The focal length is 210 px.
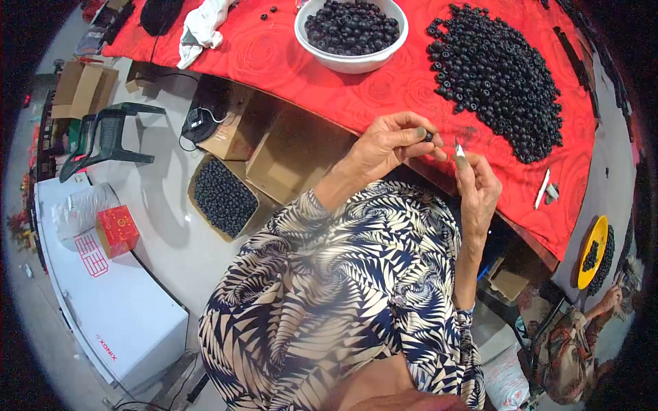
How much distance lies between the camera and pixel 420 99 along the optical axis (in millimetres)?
282

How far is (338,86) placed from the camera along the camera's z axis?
0.986ft

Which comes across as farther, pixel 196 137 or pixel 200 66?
pixel 196 137

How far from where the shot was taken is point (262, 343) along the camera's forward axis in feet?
0.49

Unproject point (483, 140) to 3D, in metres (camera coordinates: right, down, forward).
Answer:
(0.268, -0.121, 0.269)

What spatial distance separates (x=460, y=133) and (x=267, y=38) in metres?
0.39

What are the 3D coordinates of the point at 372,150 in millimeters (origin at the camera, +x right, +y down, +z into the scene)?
(58, -75, 248)

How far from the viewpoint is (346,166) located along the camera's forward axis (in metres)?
0.28

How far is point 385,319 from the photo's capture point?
0.603 ft

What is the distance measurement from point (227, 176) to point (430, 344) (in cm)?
74.2

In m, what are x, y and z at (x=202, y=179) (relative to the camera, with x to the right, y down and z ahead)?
(-0.469, -0.122, 0.695)

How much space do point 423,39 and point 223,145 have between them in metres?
0.67

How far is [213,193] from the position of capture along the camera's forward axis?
27.44 inches

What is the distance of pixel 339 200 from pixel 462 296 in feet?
0.92

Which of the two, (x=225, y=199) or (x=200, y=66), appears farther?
(x=225, y=199)

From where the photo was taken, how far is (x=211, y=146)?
646 mm

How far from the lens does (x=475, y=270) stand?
10.69 inches

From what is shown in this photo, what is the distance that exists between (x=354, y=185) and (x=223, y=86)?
66.5 centimetres

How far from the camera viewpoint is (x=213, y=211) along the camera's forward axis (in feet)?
2.37

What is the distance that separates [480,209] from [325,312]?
226 millimetres
